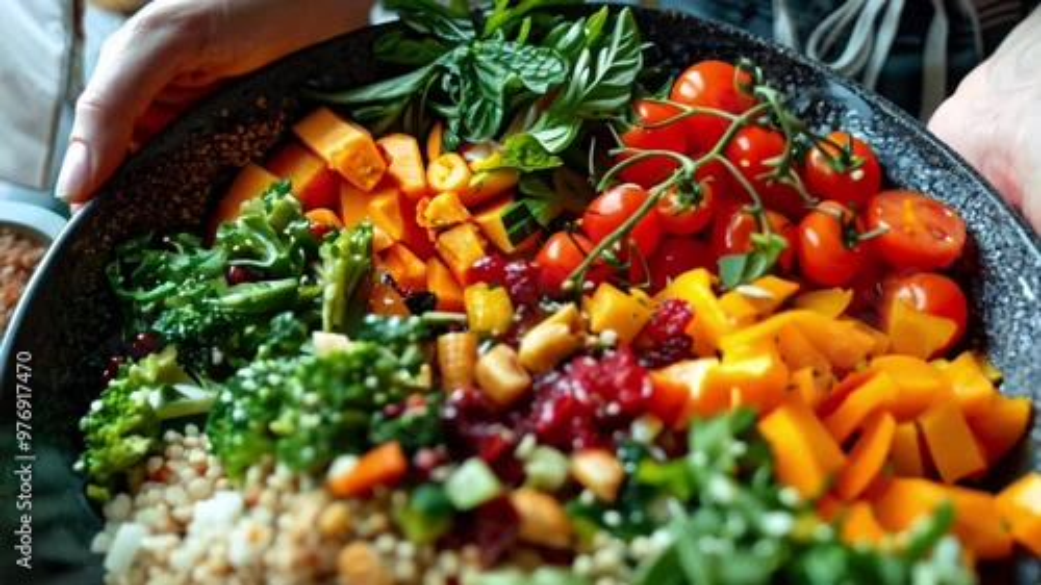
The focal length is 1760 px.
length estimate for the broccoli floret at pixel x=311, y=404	6 cm.
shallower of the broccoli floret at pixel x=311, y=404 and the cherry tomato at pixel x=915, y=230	The broccoli floret.
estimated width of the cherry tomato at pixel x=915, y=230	2 cm.
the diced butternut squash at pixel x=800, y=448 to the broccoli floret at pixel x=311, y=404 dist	13 cm.
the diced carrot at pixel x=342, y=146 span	3 cm.
